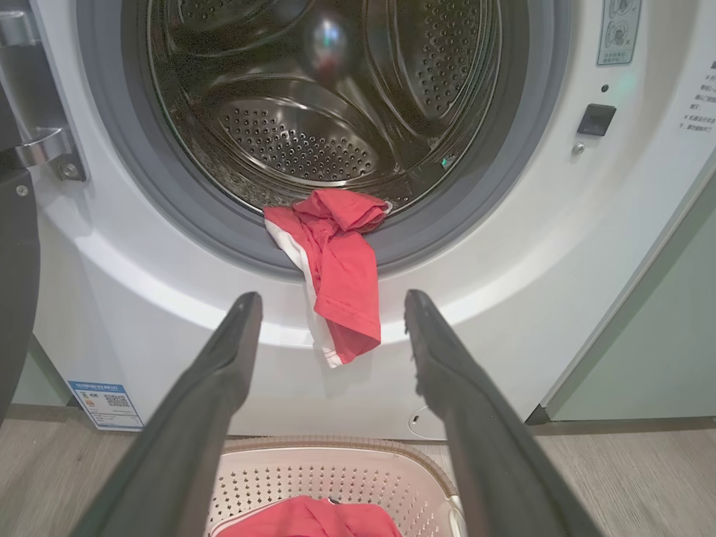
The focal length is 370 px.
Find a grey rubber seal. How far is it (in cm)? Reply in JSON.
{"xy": [194, 203], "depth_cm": 31.7}
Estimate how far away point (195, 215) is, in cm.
32.2
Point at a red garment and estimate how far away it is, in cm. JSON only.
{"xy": [317, 228], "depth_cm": 37.7}
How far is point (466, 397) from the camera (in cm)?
7.7
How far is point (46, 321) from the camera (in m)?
0.37
